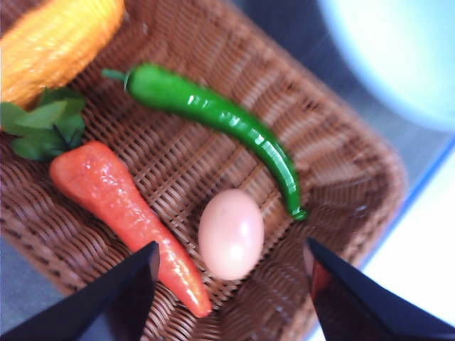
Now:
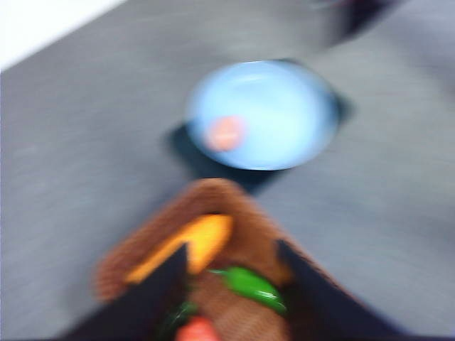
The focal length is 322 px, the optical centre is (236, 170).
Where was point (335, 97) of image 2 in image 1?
out of view
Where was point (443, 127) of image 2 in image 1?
out of view
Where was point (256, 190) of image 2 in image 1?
out of view
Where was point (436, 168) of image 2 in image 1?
out of view
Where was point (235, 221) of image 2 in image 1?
out of view
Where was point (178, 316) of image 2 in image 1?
on the gripper
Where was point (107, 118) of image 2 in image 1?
out of view
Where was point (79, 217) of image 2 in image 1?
out of view
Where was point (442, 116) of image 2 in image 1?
out of view
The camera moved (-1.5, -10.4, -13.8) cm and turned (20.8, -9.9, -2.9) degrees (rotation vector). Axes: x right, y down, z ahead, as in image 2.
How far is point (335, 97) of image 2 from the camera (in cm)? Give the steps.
In image 1: out of view, so can't triangulate
Depth ≈ 54.9 cm
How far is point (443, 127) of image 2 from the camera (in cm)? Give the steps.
In image 1: out of view, so can't triangulate
Depth ≈ 51.3 cm
